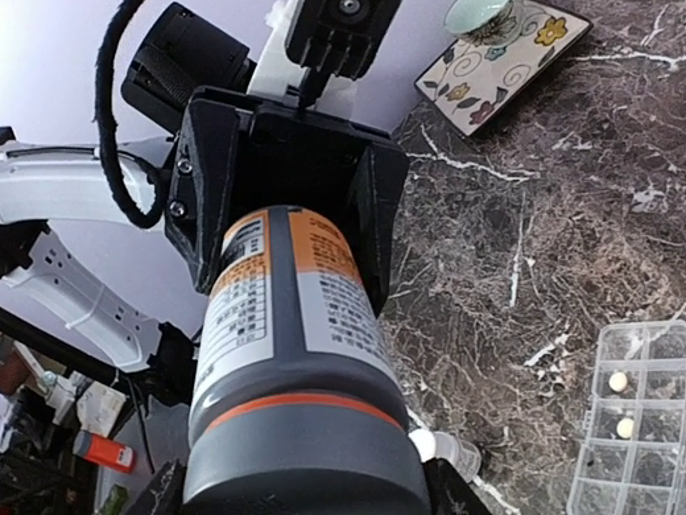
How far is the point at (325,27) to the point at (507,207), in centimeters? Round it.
The distance is about 30 cm.
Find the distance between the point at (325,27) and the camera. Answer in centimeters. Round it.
Roughly 16 cm from the viewpoint.
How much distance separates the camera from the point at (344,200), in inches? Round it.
Roughly 8 in from the viewpoint.
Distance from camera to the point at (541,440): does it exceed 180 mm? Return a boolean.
True
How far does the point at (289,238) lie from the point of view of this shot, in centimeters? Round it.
14 cm from the camera.
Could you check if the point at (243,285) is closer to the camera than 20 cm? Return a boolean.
True
